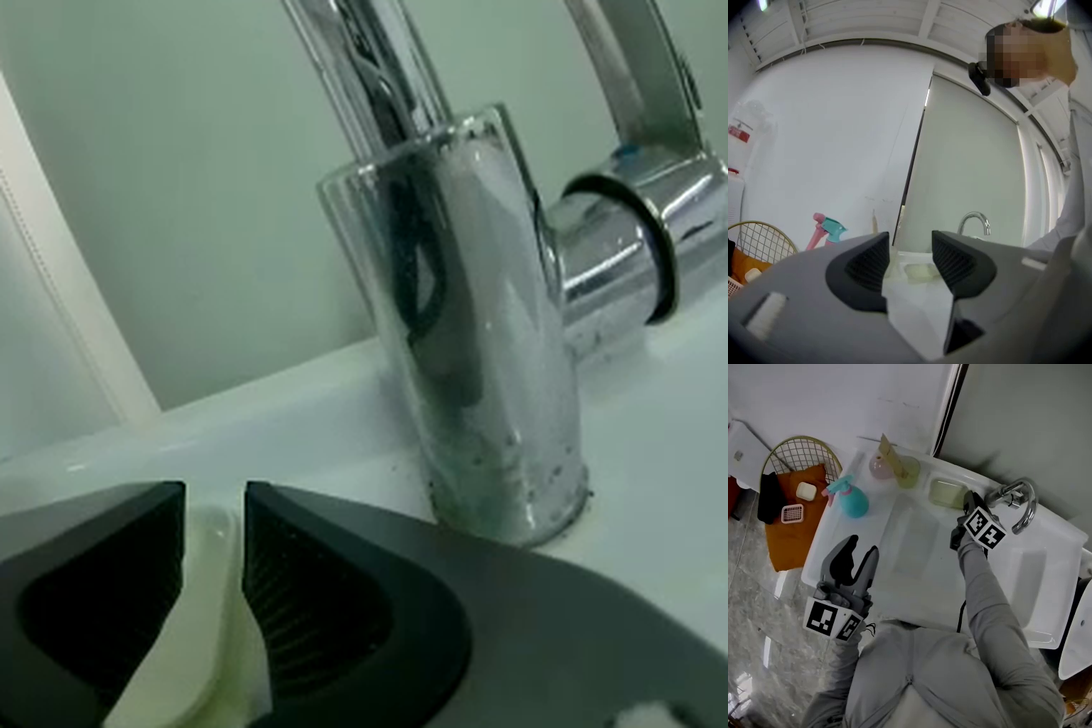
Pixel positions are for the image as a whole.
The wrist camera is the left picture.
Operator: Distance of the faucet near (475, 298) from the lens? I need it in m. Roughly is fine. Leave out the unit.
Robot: 0.08
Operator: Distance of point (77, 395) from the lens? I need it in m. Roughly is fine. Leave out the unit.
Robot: 0.25
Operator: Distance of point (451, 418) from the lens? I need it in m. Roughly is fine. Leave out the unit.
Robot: 0.10
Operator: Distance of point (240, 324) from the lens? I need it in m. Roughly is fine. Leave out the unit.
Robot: 0.31
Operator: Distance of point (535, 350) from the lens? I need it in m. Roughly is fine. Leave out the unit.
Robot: 0.09
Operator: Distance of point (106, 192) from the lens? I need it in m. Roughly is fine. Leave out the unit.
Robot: 0.25
